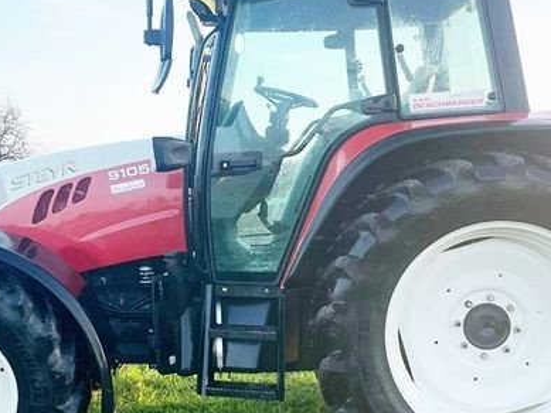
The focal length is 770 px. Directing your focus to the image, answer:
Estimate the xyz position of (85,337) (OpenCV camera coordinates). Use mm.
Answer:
(-848, 585, 3427)

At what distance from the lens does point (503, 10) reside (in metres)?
3.54

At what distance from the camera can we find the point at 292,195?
367 cm

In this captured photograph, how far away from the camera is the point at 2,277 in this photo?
3427 mm

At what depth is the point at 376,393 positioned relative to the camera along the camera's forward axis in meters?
3.29

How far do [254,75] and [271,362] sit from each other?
136cm

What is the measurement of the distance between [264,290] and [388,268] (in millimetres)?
661

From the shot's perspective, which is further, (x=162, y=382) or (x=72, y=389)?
(x=162, y=382)

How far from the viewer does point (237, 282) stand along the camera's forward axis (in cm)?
374

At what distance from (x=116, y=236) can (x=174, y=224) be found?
0.29m

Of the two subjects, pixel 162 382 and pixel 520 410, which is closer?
pixel 520 410

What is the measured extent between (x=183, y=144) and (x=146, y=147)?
271 mm

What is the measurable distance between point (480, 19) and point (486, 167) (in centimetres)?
75

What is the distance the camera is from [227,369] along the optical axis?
3553mm

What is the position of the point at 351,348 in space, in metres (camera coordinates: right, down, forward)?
(0.32, 0.60, 3.29)

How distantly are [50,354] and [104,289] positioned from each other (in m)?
0.65

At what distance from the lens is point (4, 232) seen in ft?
12.3

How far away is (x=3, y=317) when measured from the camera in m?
3.24

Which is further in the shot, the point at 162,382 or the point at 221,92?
the point at 162,382

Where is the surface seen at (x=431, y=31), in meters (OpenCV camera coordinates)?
(0.72, -0.81, 3.59)

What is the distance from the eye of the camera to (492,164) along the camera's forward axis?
3.30 metres
